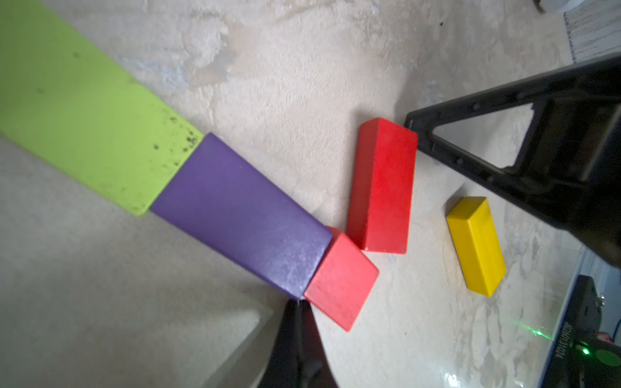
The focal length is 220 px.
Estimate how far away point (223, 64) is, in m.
0.084
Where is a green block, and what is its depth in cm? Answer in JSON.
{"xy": [78, 112], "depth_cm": 5.5}
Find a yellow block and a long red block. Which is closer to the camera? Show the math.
Yellow block: at (471, 222), depth: about 14.1 cm
Long red block: at (380, 204), depth: about 10.2 cm
Comparison: 10.2 < 14.1
Answer: long red block
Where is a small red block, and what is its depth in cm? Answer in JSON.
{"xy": [339, 287], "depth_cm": 8.7}
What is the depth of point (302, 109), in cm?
9.9
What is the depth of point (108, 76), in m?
0.057
